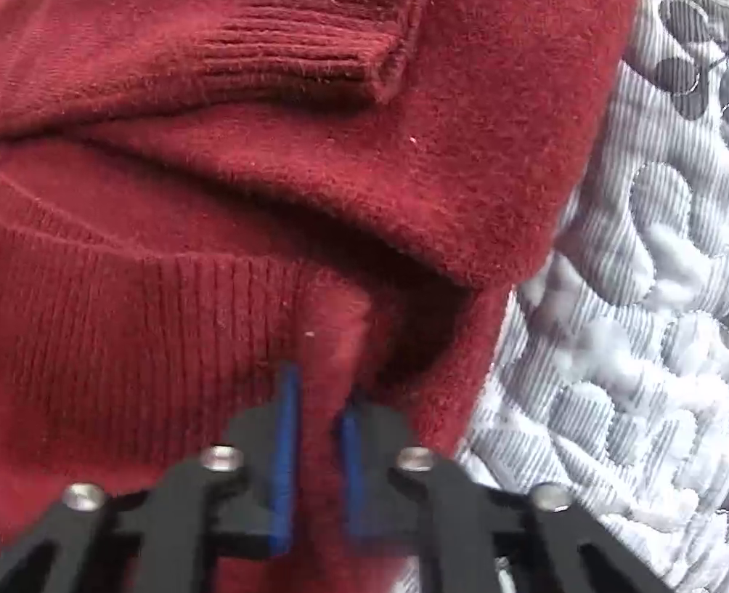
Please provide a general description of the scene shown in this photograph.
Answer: A dark red knitted garment with ribbed edges lies in folds on a pale, quilted, striped fabric. A two-jawed gripper with blue inner pads reaches in from the bottom and has a fold of the garment between its jaws.
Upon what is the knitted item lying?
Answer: The knitted item is lying on a pale quilted fabric with thin stripes.
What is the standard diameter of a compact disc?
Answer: 12 centimetres
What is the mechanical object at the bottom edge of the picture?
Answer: A two-jawed gripper
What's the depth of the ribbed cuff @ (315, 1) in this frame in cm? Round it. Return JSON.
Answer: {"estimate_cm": 12}
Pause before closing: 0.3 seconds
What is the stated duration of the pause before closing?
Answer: 0.3 seconds
